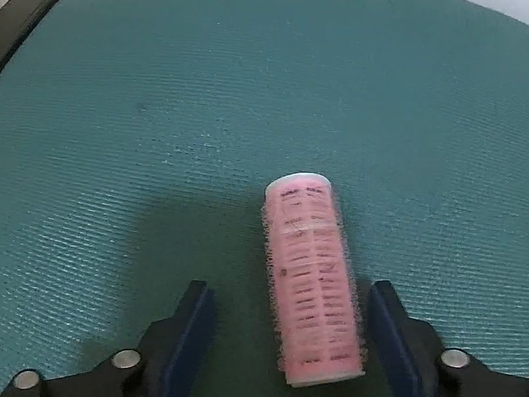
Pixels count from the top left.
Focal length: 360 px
How much is the width of the pink roller, in centimetres? Roughly is fine.
I'd put it at 3 centimetres.

The ribbed teal worktop — depth, in centimetres? Roughly is fine.
It's about 17 centimetres away.

